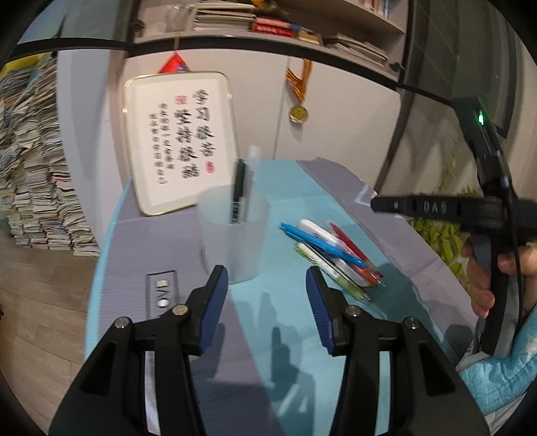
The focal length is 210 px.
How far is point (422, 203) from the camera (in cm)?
11.9
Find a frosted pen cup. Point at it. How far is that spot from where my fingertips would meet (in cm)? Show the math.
Where the fingertips would meet: at (269, 272), depth ≈ 13.1 cm
Frosted pen cup: at (232, 246), depth ≈ 19.1 cm
Forward = object depth − fingertip depth = 19.1 − 13.1 = 6.0 cm
Right of the fingertips ≈ -3.5 cm
Down from the fingertips ≈ -0.9 cm
Total distance = √(forward² + right² + down²) = √(6.0² + (-3.5)² + (-0.9)²) = 7.0 cm
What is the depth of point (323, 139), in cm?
71.2
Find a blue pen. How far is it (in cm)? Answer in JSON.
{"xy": [291, 230], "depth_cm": 30.8}
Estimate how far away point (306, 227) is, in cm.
30.6
